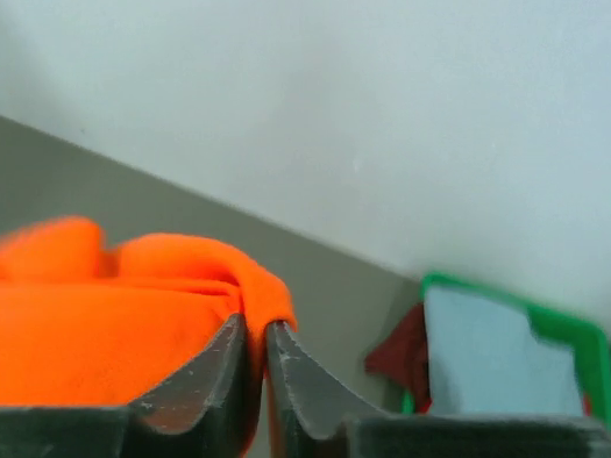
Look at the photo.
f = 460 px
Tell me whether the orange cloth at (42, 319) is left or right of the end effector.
Pretty sure it's left.
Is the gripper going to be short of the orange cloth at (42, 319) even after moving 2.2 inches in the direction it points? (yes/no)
No
